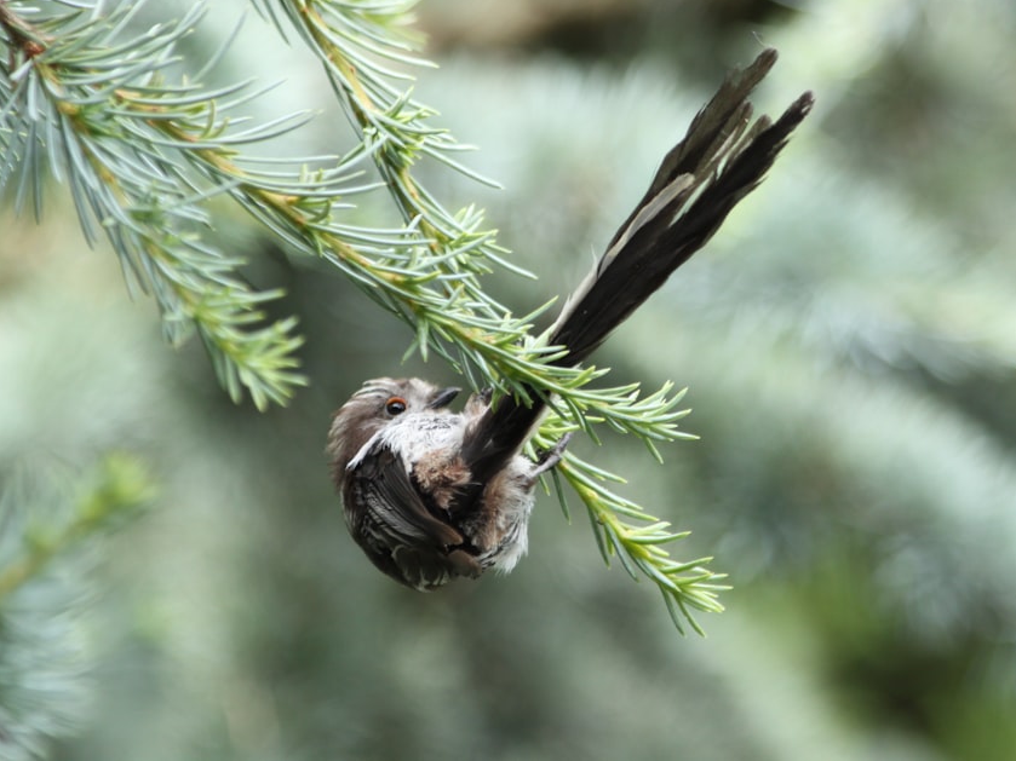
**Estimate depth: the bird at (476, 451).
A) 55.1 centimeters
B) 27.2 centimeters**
B

